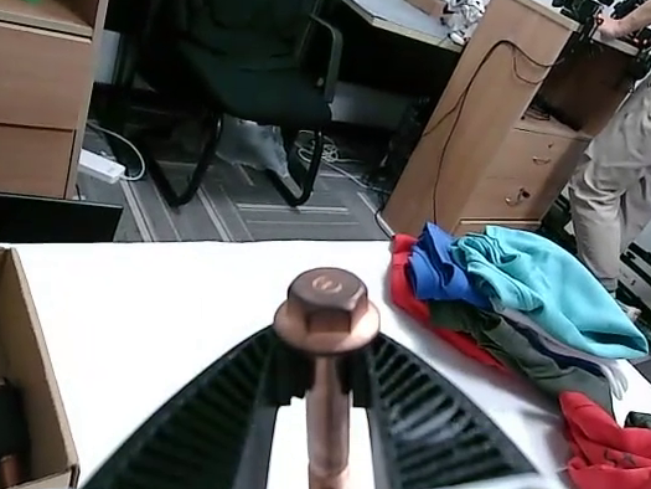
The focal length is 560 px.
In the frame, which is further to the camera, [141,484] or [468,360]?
[468,360]

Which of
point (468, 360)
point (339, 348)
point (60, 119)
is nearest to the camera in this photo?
point (339, 348)

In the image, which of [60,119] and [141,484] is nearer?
[141,484]

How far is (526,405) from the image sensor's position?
1.540 ft

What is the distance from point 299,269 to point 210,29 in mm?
1445

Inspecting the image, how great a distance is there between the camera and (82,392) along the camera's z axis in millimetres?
337

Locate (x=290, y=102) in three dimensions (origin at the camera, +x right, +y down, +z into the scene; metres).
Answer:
(-0.106, -0.434, 1.711)

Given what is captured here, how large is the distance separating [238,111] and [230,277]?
3.998ft

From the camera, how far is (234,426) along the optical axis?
91 mm

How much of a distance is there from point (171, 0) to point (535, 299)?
63.30 inches

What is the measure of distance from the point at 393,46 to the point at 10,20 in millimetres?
1639

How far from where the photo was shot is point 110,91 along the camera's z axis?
1976mm

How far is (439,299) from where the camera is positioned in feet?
1.60

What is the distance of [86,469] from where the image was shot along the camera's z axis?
0.30 meters

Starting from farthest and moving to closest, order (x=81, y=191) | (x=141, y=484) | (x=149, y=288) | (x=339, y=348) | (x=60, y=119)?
(x=81, y=191) > (x=60, y=119) > (x=149, y=288) > (x=339, y=348) > (x=141, y=484)

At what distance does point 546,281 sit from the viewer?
0.55 m

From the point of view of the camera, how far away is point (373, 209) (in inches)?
86.52

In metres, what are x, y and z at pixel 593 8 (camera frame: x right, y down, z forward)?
(0.804, -0.709, 1.643)

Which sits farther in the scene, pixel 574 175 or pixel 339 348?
pixel 574 175

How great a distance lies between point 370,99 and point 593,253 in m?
1.13

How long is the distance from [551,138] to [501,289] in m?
1.63

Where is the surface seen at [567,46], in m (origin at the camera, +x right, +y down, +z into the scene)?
(0.736, -0.602, 1.672)

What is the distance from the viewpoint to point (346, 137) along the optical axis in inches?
101.24
